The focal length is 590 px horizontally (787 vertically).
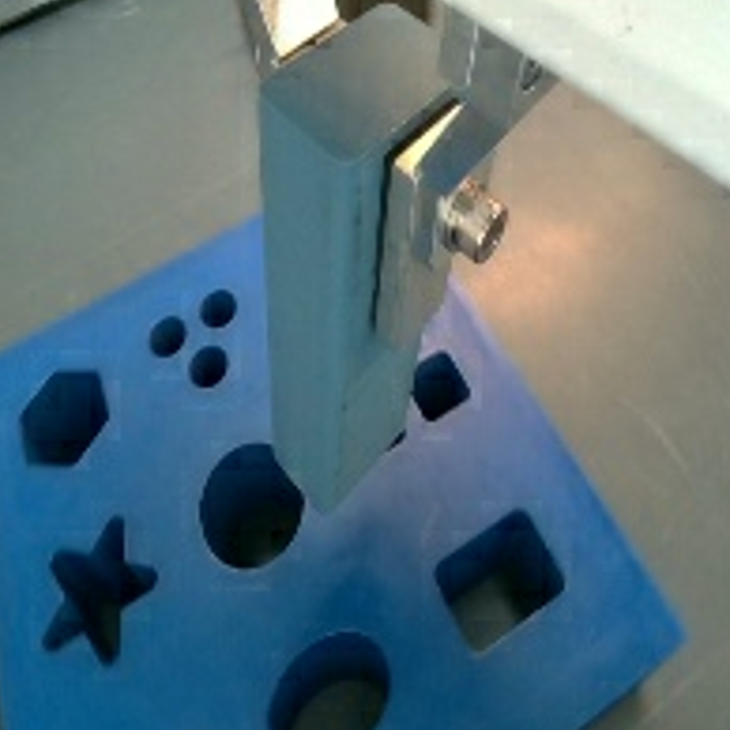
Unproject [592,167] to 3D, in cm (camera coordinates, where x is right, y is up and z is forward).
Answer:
(14.8, 9.7, 39.8)

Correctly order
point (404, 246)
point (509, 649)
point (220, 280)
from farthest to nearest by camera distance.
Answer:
point (220, 280) > point (509, 649) > point (404, 246)

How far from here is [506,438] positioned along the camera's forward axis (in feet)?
0.822

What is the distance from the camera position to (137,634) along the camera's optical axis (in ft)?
0.706

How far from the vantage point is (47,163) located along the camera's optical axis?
42.0cm

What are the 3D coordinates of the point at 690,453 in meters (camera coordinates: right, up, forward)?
(0.161, -0.033, 0.302)

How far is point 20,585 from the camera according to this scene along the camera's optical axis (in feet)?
0.736

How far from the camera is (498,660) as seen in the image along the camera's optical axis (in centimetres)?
21.0

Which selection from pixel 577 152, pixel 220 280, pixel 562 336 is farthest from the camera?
pixel 577 152

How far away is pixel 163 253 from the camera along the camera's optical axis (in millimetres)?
375

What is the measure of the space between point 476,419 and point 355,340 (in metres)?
0.124

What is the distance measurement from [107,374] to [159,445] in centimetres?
4.4

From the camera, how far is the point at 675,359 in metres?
0.328

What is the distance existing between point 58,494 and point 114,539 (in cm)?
2.9

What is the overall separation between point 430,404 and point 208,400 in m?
0.107

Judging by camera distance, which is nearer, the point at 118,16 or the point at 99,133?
the point at 99,133

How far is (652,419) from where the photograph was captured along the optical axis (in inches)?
12.25

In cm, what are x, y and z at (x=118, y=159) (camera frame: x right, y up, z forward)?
(-18.0, 11.3, 42.0)

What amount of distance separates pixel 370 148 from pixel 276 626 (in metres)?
0.151

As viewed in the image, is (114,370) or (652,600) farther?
(114,370)

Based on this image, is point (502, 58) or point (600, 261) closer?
point (502, 58)

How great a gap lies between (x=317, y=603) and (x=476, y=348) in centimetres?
11.2

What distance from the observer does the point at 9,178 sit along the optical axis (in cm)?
41.4
